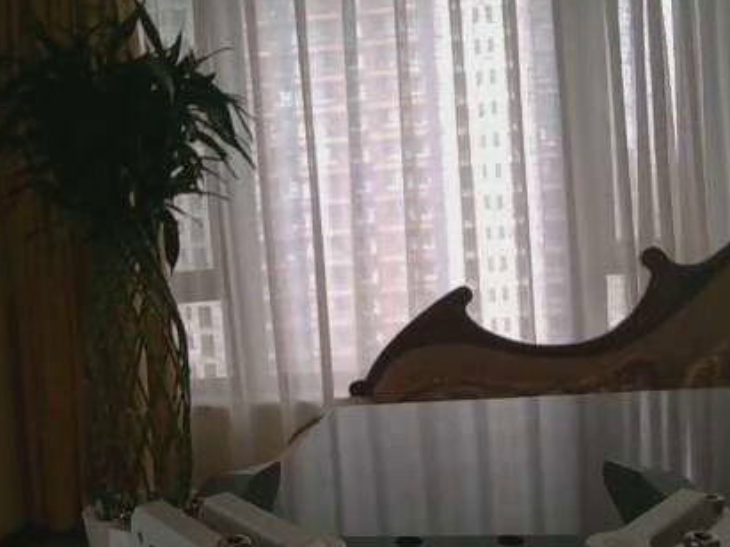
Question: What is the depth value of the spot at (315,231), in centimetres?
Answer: The spot at (315,231) sits about 266.5 cm away.

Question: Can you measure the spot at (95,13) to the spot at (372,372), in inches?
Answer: That's roughly 65.8 in.

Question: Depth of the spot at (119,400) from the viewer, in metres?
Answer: Close to 1.938 m.

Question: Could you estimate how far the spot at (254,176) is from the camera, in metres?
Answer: 2.706 m or so.

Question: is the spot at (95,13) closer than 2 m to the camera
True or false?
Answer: false

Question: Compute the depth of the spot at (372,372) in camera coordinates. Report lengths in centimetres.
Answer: It's roughly 204.9 cm from the lens.

